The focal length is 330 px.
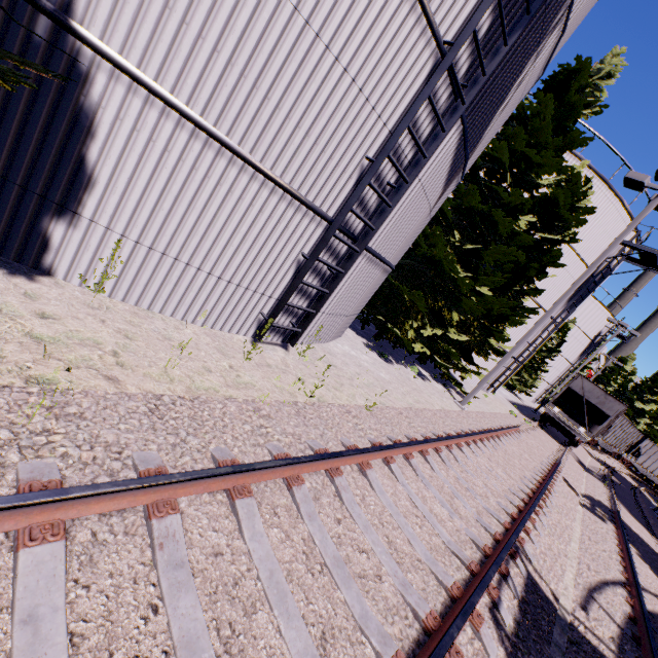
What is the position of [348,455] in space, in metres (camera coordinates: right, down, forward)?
(0.27, 1.81, 4.70)

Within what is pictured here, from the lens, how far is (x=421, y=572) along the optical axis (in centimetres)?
394

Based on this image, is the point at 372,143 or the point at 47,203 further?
the point at 372,143

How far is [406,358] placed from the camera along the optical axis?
14680 millimetres

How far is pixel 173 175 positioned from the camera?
4.38m

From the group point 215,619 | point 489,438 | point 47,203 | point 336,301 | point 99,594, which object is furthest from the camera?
point 489,438

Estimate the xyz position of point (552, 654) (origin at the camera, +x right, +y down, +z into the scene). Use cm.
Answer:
(301, 437, 442)

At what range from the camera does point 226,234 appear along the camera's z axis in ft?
16.9

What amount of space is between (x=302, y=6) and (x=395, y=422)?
23.5ft

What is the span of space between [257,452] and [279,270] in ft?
11.0

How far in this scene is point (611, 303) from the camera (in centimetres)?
7081

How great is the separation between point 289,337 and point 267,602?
4.86 m

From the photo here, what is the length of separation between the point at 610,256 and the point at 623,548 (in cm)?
1530

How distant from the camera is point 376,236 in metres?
7.27

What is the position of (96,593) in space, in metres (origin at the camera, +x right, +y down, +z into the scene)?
(-1.46, 1.65, 2.06)

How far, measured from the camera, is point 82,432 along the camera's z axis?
2.86 metres

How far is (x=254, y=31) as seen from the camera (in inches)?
155

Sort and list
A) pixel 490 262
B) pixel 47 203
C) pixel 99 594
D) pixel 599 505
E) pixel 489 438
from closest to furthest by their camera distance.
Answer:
pixel 99 594
pixel 47 203
pixel 489 438
pixel 490 262
pixel 599 505

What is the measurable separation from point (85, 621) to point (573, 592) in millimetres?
7940

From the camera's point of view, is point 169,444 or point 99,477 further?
point 169,444

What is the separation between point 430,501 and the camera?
17.9 ft

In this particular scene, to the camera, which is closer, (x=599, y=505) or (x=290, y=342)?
(x=290, y=342)

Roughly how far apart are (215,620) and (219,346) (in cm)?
394
